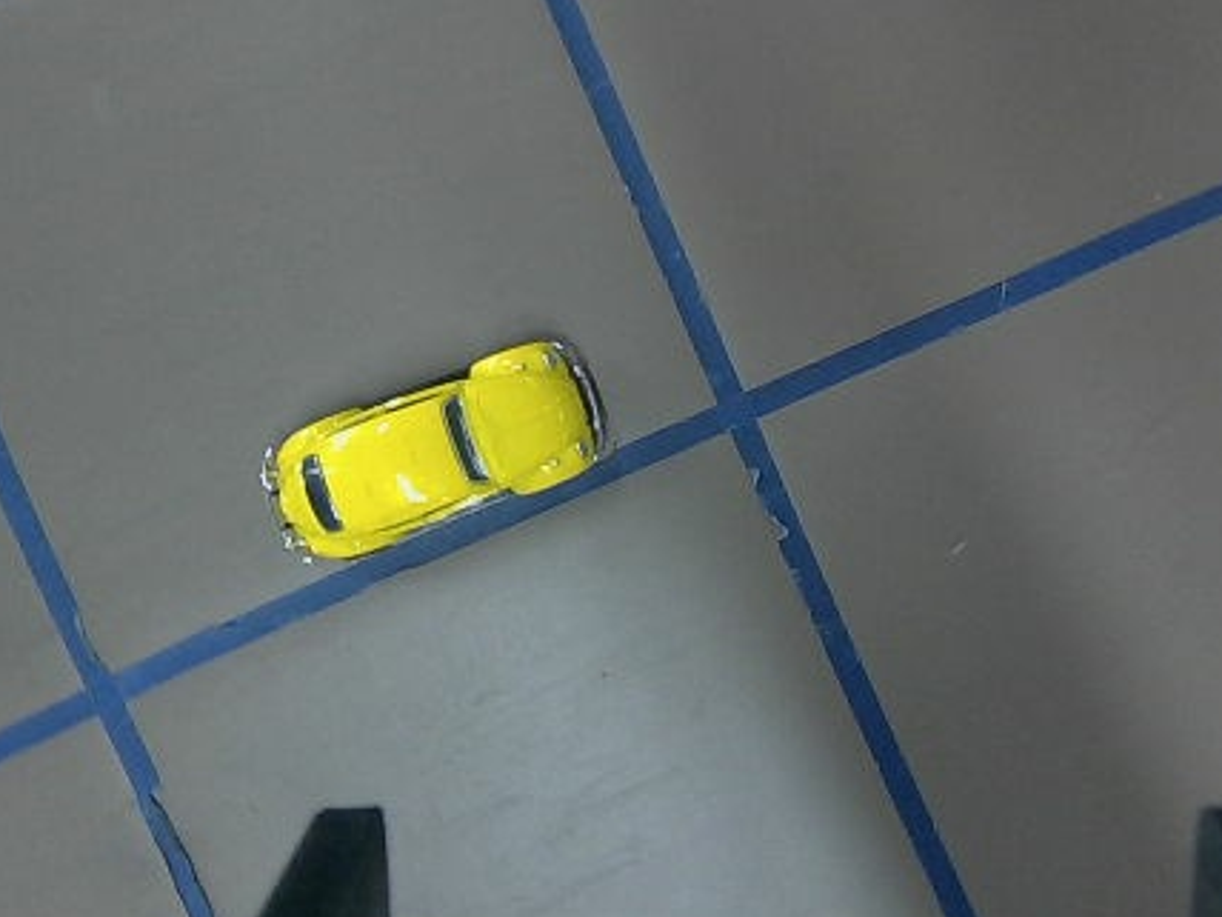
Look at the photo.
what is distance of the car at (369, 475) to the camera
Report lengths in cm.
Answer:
41.9 cm.
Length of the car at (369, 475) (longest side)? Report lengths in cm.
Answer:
11.2 cm.
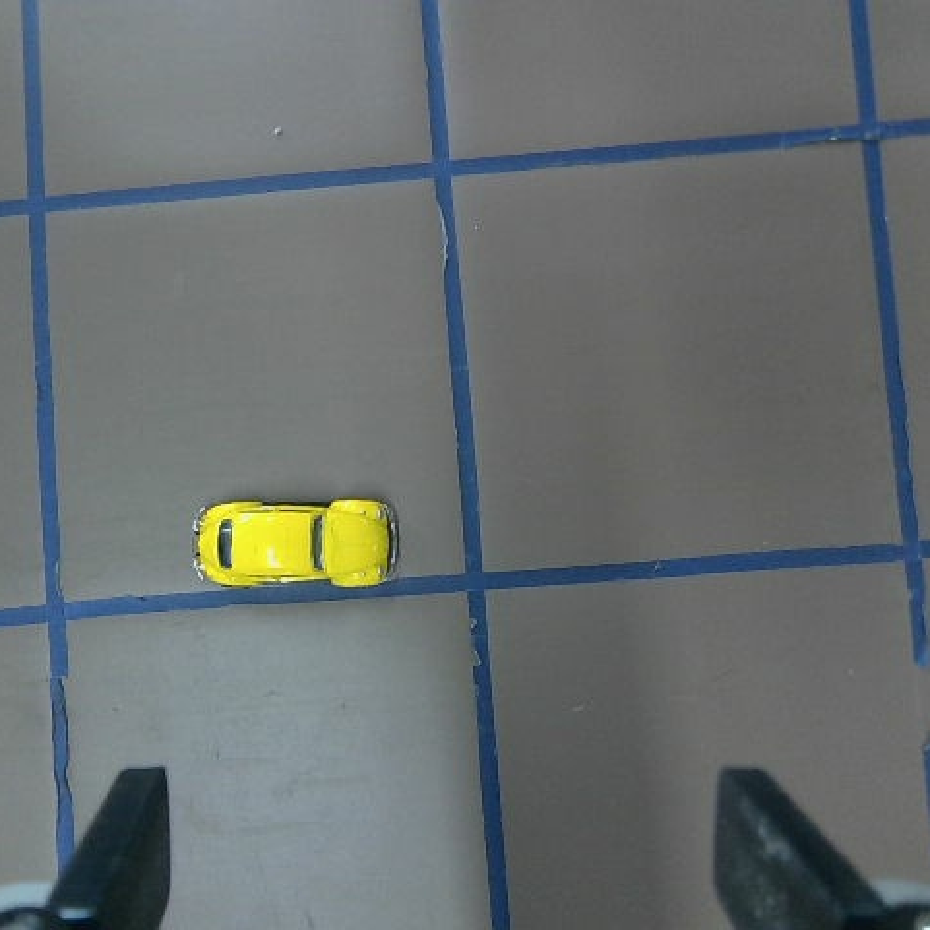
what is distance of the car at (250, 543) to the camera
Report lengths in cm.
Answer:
47.6 cm.
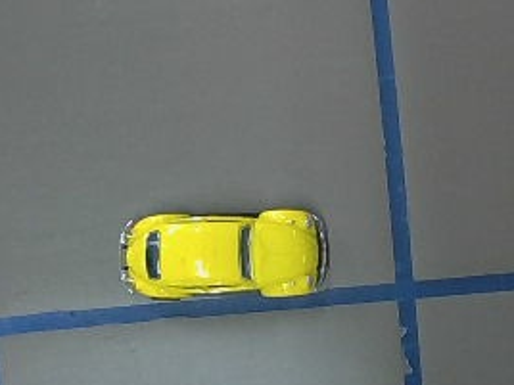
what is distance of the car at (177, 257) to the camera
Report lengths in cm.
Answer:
46.8 cm.
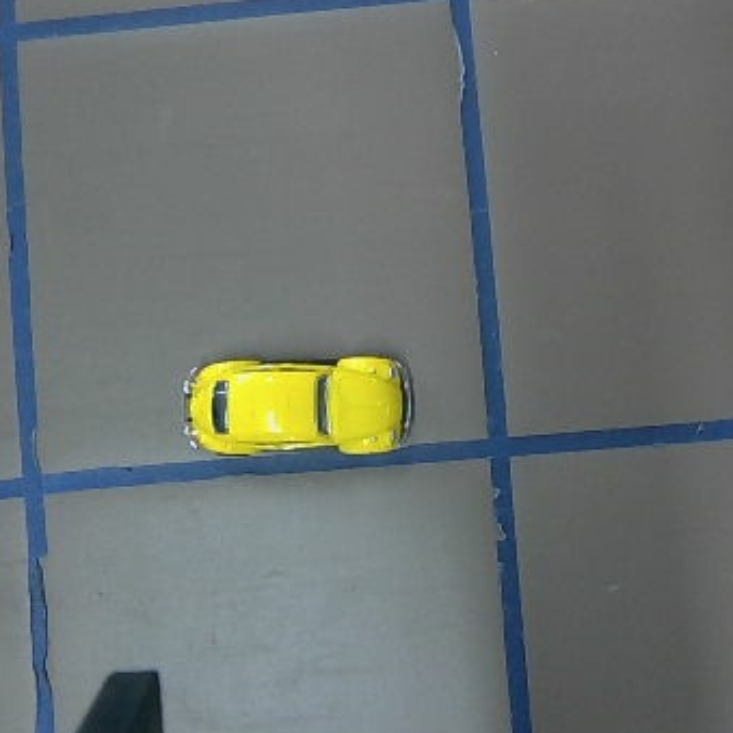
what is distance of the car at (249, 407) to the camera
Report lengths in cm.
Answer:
47.6 cm.
